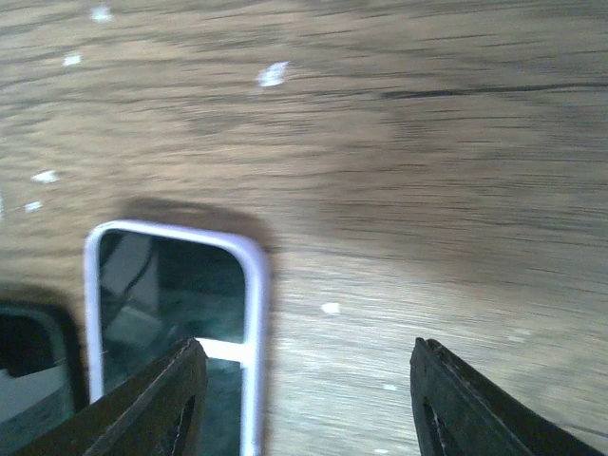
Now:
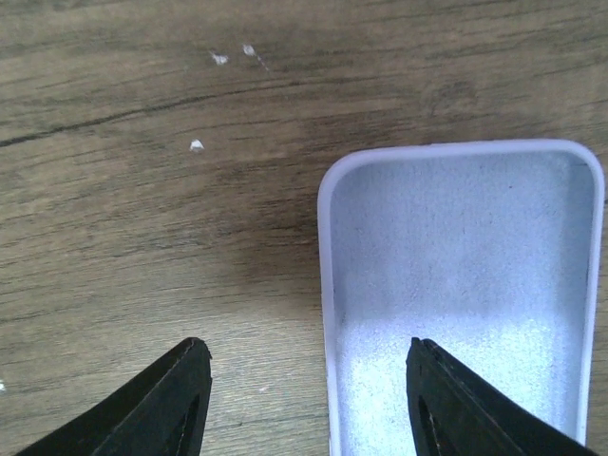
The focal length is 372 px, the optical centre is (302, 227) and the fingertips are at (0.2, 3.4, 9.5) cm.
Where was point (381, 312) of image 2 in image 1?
out of view
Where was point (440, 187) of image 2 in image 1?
out of view
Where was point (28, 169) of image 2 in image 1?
[436, 122]
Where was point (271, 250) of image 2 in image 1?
out of view
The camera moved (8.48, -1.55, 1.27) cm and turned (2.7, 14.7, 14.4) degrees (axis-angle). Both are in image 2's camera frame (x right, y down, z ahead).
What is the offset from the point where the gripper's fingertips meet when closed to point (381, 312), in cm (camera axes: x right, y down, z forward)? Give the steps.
Same point in image 1: out of view, so can't triangulate
Depth by eye ≈ 10.9 cm
Right of the camera = (x - centre x) * depth / focal length = (381 - 302) * 10.9 / 372 = 2.3 cm
Down from the camera = (y - centre y) * depth / focal length = (312 - 227) * 10.9 / 372 = 2.5 cm
From the fingertips = (right, down, depth) - fingertips = (2.3, 2.5, 10.9) - (0.2, 3.4, 9.5) = (2.1, -0.9, 1.4) cm
Between the fingers? no
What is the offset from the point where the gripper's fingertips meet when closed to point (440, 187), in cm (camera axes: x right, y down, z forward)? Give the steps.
Same point in image 1: out of view, so can't triangulate
Depth by eye ≈ 10.2 cm
Right of the camera = (x - centre x) * depth / focal length = (440 - 302) * 10.2 / 372 = 3.8 cm
Down from the camera = (y - centre y) * depth / focal length = (187 - 227) * 10.2 / 372 = -1.1 cm
From the fingertips = (right, down, depth) - fingertips = (3.8, -1.1, 10.2) - (0.2, 3.4, 9.5) = (3.6, -4.5, 0.7) cm
Between the fingers? no
